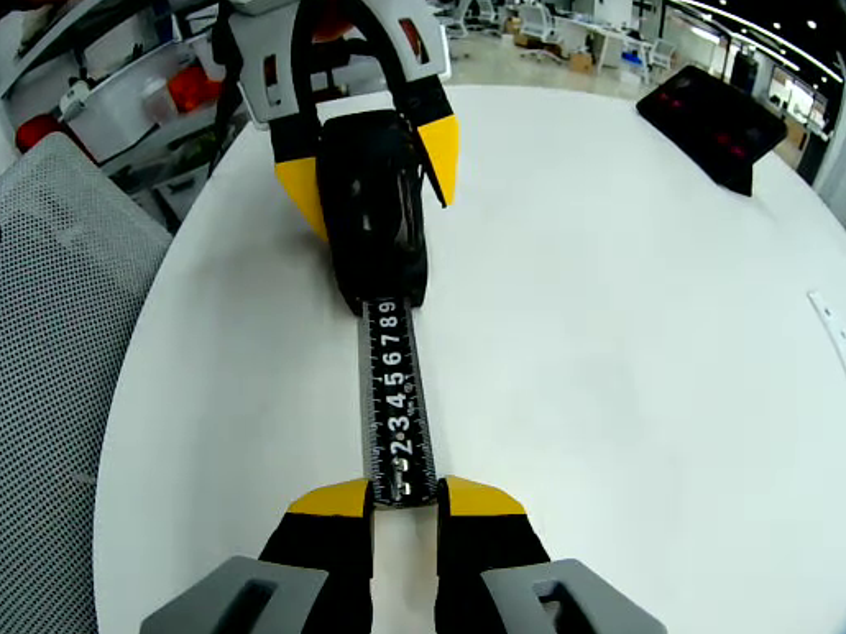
how wide would u say the black tape measure is
Roughly is fine.

23 mm

Say the depth of the black tape measure. Roughly is fine.

133 mm

